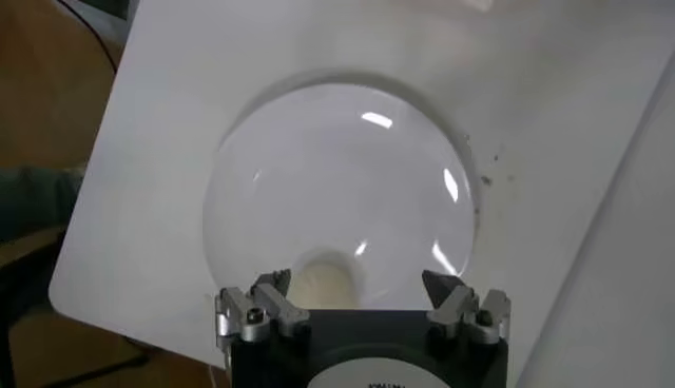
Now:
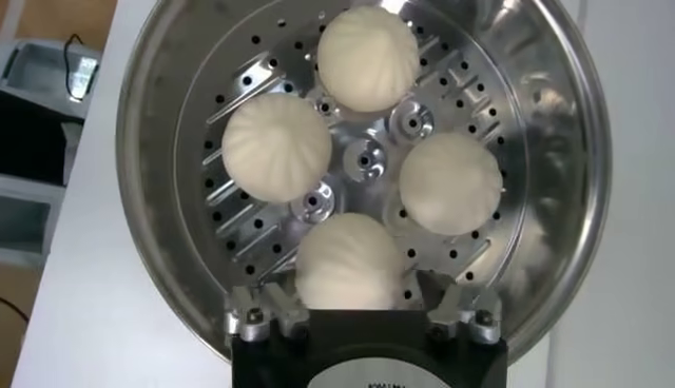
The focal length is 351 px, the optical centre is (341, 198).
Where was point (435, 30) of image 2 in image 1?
out of view
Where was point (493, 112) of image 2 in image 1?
out of view
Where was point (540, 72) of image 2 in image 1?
out of view
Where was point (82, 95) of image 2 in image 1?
out of view
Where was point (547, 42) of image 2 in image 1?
out of view
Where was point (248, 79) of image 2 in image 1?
out of view
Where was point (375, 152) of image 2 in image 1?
out of view
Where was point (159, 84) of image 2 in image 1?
out of view
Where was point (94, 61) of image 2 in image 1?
out of view
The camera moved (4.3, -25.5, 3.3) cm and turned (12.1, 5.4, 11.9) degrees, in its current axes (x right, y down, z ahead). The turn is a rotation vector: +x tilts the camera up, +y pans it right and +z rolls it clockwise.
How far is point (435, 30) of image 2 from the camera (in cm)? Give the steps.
In image 1: out of view, so can't triangulate
Depth by eye ≈ 28.9 cm
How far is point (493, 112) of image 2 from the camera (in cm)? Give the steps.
In image 1: out of view, so can't triangulate
Depth by eye ≈ 29.4 cm
